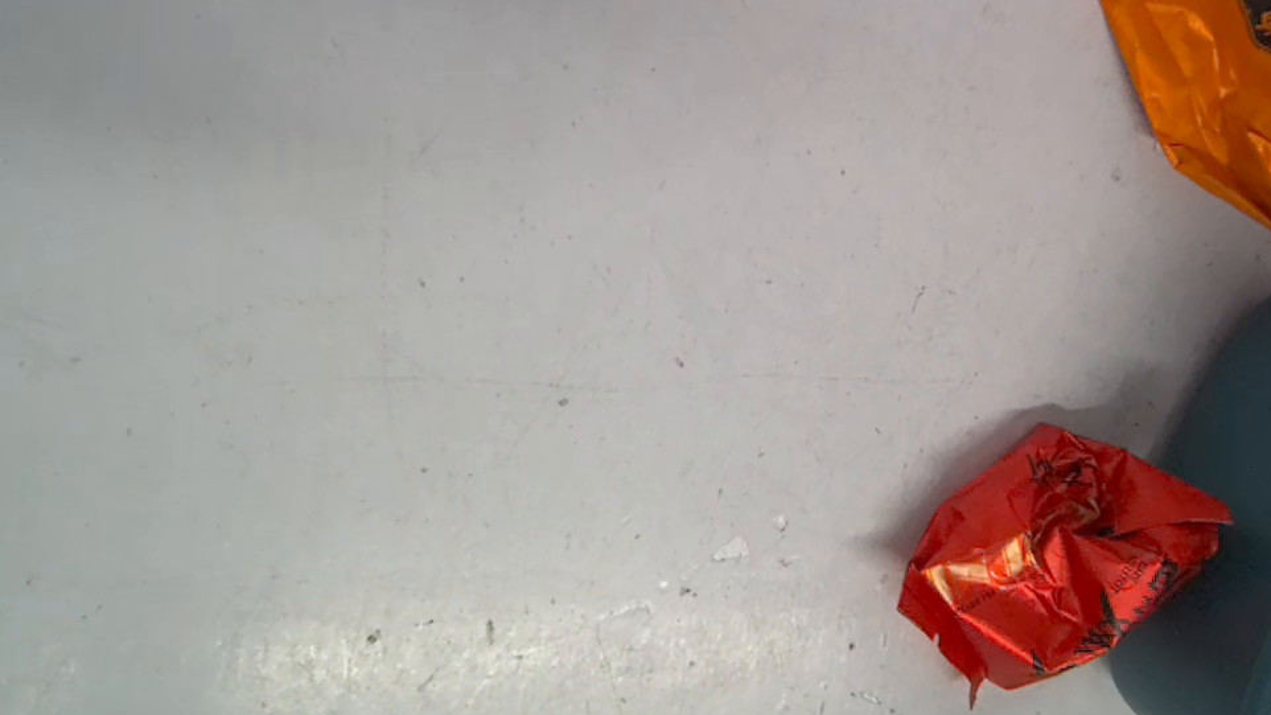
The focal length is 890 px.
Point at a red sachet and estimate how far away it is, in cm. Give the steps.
Pixel: (1072, 535)
Edges: (938, 646), (1157, 467)
Size in pixels = √((1157 - 938)² + (646 - 467)²) = 283 px
Real size ≈ 7.4 cm
Distance = focal length · real size / size in pixels = 890 · 7.4 / 283 = 23.3 cm
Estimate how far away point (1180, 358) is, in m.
0.274
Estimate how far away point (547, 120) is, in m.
0.186
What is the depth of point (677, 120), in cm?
19.7
